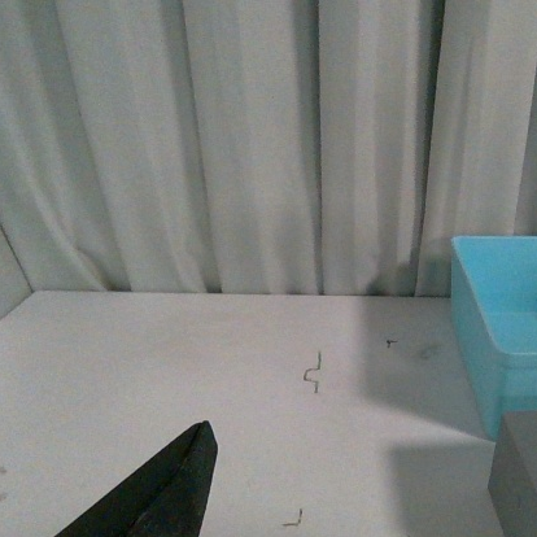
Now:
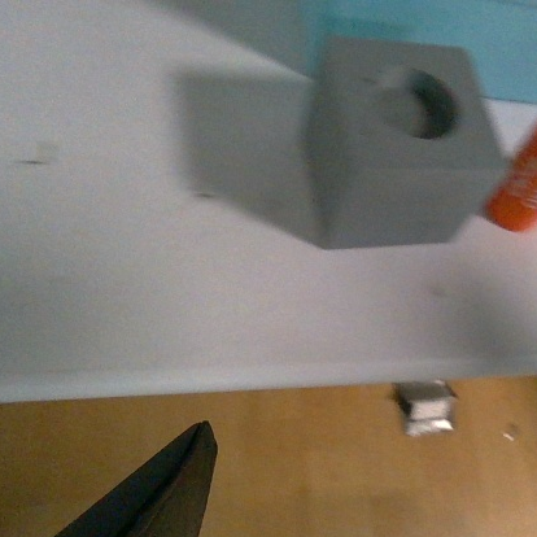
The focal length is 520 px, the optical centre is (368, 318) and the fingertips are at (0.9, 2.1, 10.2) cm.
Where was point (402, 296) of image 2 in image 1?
out of view
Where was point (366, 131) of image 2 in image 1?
out of view
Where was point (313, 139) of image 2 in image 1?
[500, 490]
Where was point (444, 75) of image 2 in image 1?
out of view
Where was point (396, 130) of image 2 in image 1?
out of view
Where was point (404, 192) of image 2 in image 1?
out of view
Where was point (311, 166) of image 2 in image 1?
[502, 514]
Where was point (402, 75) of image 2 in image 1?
out of view
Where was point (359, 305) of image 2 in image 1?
out of view
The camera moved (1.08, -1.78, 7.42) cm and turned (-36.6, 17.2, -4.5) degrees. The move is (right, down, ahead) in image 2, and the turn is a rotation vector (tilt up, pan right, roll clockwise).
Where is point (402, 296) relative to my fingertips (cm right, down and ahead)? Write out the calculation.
In image 1: out of view, so can't triangulate
Depth by eye ≈ 32.3 cm
Right of the camera = (x - centre x) · depth / focal length = (402 - 368) · 32.3 / 520 = 2.1 cm
Down from the camera = (y - centre y) · depth / focal length = (296 - 318) · 32.3 / 520 = -1.4 cm
Offset = (right, down, depth) - fingertips = (2.1, -1.4, 32.3) - (0.9, 2.1, 10.2) = (1.2, -3.5, 22.1) cm
If I closed now, would that point be between the fingertips? no
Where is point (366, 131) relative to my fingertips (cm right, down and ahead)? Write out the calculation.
In image 1: out of view, so can't triangulate
Depth by eye ≈ 25.8 cm
Right of the camera = (x - centre x) · depth / focal length = (366 - 368) · 25.8 / 520 = -0.1 cm
Down from the camera = (y - centre y) · depth / focal length = (131 - 318) · 25.8 / 520 = -9.3 cm
Offset = (right, down, depth) - fingertips = (-0.1, -9.3, 25.8) - (0.9, 2.1, 10.2) = (-1.0, -11.4, 15.6) cm
If I closed now, would that point be between the fingertips? no
